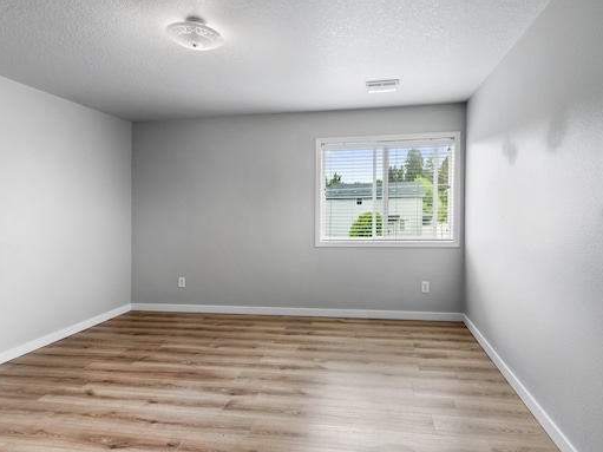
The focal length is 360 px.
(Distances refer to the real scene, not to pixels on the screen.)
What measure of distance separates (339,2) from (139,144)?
3.60 meters

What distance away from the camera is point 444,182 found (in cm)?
405

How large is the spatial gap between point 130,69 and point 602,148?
3.30m

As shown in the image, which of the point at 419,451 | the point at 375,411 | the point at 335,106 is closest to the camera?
the point at 419,451

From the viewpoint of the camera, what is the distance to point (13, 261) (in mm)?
3358

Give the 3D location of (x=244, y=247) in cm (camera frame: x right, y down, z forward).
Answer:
(-69, 27, 452)

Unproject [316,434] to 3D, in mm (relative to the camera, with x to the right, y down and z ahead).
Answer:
(91, 1178, 1989)

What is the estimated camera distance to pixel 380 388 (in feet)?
8.18

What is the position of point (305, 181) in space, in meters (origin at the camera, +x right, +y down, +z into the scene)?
(0.06, -0.54, 4.35)

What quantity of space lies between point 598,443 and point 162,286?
455 cm

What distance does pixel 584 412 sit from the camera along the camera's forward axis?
61.4 inches

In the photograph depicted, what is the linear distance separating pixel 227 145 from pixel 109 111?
4.46ft

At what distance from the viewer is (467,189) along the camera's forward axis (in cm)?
380

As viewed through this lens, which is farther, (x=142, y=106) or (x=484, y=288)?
(x=142, y=106)

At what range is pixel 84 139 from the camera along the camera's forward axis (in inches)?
163

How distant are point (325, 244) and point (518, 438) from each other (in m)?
2.77

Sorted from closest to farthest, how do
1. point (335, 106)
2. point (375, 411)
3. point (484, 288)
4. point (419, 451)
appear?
point (419, 451), point (375, 411), point (484, 288), point (335, 106)

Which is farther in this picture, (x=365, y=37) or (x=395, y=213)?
(x=395, y=213)

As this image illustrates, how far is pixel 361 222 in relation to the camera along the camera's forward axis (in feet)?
14.1

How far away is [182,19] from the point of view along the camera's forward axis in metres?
2.30

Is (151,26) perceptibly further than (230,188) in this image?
No

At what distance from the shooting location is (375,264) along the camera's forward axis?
4.19 meters

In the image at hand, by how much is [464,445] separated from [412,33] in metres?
2.53
